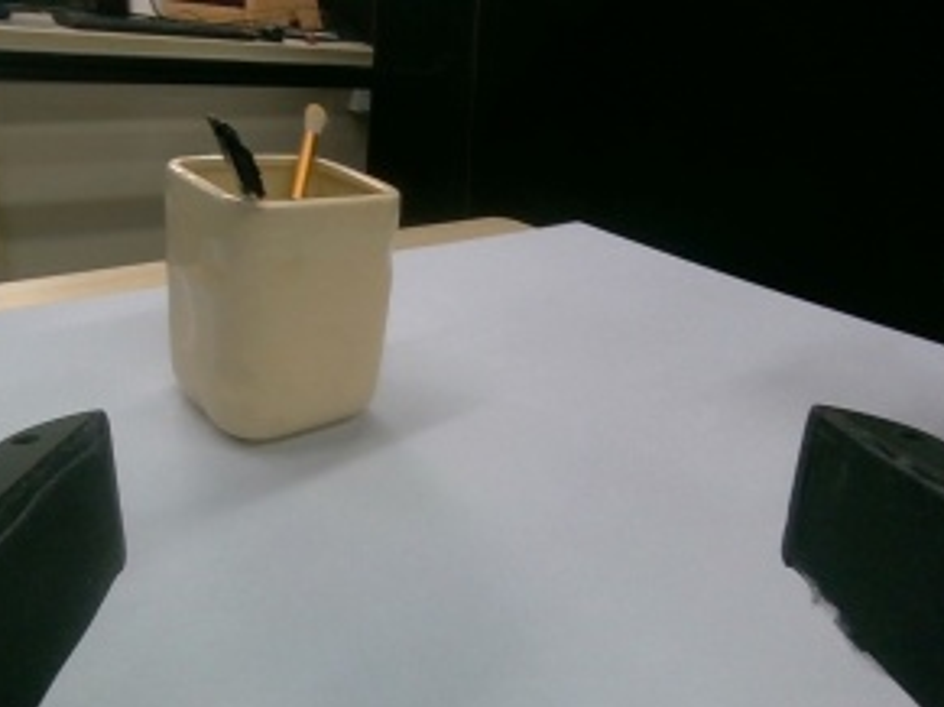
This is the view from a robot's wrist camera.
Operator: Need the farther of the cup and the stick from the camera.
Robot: Farther: the stick
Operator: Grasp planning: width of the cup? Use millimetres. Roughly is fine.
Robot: It measures about 97 mm.
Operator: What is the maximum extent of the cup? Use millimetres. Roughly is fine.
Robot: My estimate is 135 mm.
